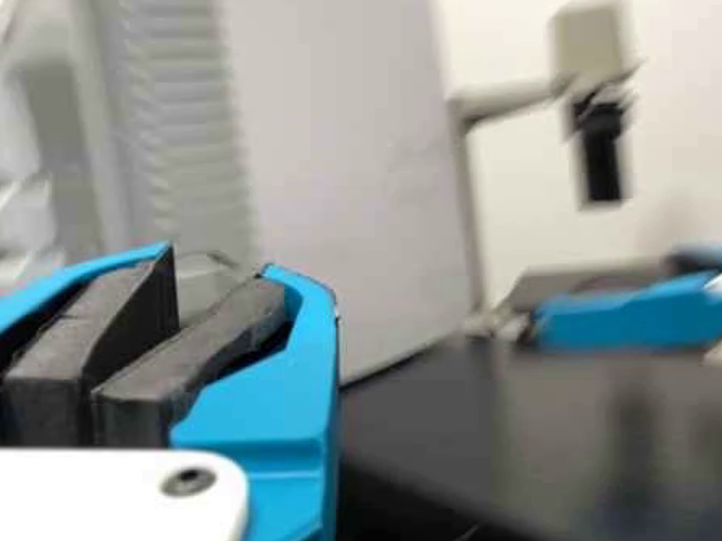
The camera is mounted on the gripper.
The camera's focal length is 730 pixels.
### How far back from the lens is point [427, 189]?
55.2 cm.

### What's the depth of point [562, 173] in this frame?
98.6 cm.

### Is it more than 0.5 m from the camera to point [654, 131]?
Yes.

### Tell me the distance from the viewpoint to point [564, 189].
98.9 cm.

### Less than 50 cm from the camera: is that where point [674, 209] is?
No.

